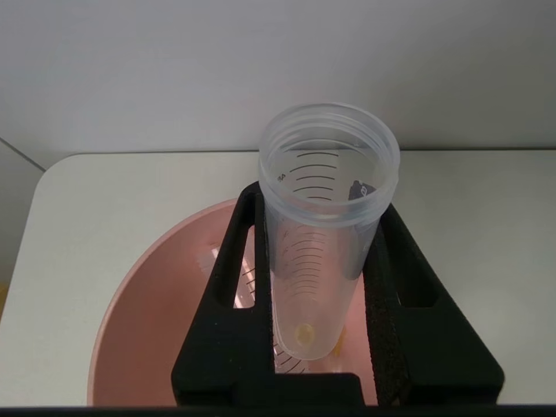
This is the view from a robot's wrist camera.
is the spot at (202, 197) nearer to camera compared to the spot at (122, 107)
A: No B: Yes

A

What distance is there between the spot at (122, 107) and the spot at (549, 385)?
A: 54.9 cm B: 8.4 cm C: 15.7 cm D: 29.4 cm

D

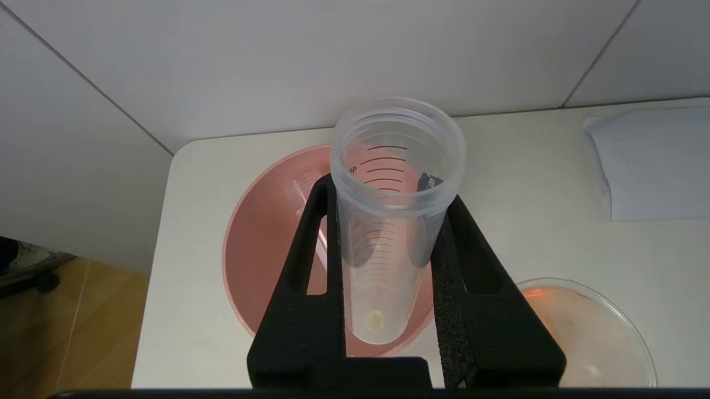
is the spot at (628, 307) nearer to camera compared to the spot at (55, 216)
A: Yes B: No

A

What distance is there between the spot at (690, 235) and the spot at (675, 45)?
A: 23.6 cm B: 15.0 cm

B

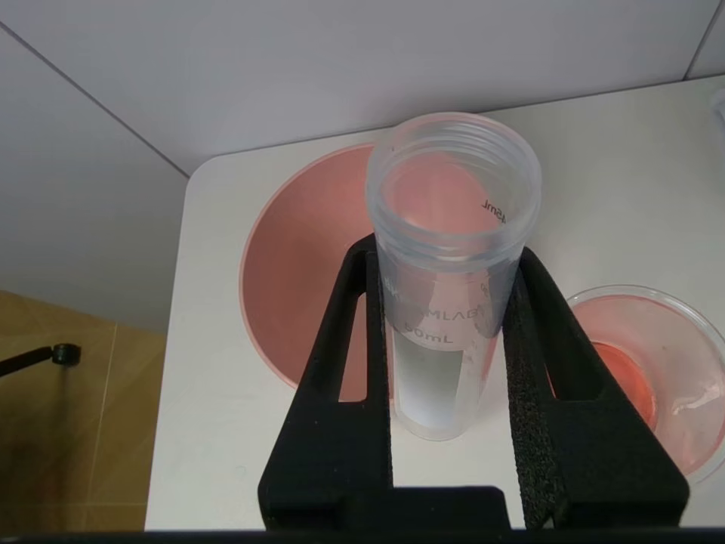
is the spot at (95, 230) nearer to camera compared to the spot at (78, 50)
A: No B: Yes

A

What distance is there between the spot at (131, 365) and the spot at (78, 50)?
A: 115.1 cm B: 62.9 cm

A

